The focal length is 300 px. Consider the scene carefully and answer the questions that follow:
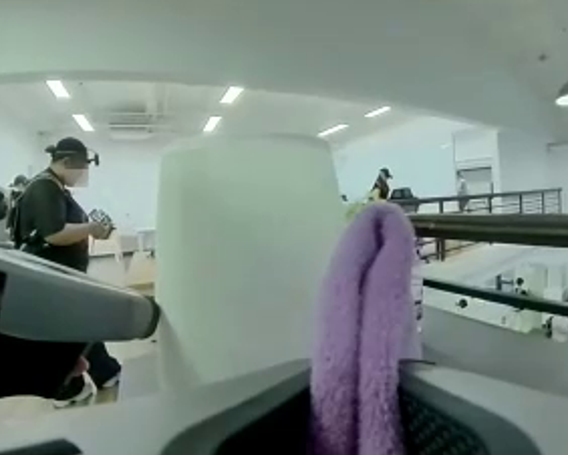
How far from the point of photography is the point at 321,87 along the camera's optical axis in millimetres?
2735

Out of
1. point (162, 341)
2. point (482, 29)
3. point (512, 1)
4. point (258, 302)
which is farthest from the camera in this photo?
point (482, 29)

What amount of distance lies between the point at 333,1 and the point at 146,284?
2.953 m

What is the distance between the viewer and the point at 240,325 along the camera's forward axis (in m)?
0.142

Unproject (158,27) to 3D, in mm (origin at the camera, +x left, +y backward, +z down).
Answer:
(1069, -2133, -1546)

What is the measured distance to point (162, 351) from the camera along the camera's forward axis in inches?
6.95

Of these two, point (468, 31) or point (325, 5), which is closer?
point (325, 5)

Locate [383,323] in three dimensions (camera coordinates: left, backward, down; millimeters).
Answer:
(-28, -84, 29)

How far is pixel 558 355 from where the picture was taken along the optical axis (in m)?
0.419

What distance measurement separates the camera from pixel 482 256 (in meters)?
3.915

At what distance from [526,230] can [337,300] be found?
28.88 inches

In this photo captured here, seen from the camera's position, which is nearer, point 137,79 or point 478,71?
point 137,79

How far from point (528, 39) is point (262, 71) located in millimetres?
3540

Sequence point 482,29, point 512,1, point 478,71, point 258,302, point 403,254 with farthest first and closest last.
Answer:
1. point 478,71
2. point 482,29
3. point 512,1
4. point 258,302
5. point 403,254

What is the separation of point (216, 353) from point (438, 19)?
421.9cm

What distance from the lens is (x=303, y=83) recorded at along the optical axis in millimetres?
2665

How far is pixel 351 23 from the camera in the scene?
8.725ft

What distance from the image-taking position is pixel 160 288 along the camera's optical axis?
177 millimetres

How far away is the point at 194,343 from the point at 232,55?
273.4cm

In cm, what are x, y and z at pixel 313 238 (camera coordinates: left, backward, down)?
(-1.4, -14.6, 0.5)

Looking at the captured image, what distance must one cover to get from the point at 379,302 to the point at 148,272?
1751mm

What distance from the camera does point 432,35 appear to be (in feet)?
9.681

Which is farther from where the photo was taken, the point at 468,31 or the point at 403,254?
the point at 468,31
